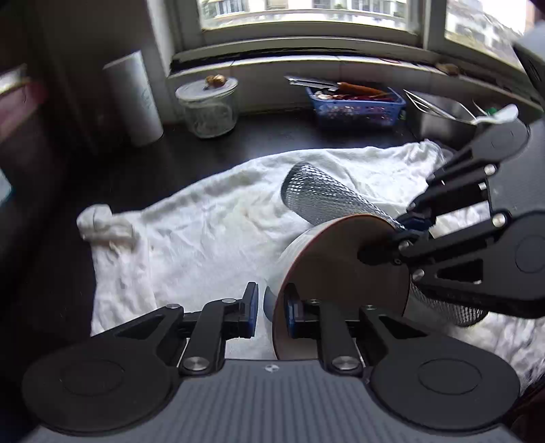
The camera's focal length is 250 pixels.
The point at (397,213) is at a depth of 0.25 meters.
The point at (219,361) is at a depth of 0.06 meters.
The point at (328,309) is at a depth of 0.09 meters.
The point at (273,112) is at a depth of 0.46 meters.
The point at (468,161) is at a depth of 0.13 meters.
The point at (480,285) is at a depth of 0.08 meters.
